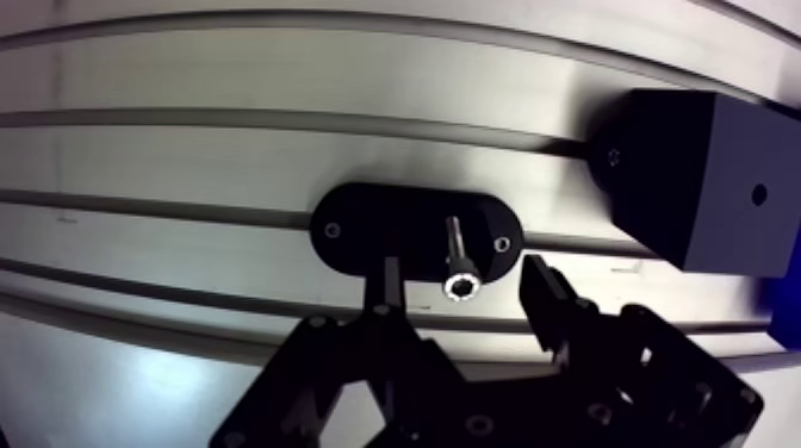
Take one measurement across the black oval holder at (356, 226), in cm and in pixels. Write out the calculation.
Real span ≈ 10.3 cm
Opposite edges: (310, 225), (522, 243)
Apparent span = √((522 − 310)² + (243 − 225)²) = 213 px
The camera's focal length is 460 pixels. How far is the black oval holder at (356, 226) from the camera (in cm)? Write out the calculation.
Depth = focal length × real span / apparent span = 460 × 10.3 / 213 = 22.2 cm
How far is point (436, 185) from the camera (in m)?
0.220
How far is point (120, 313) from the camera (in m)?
0.244
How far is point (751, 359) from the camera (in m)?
0.250
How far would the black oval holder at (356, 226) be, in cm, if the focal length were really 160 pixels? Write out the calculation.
Depth = focal length × real span / apparent span = 160 × 10.3 / 213 = 7.7 cm
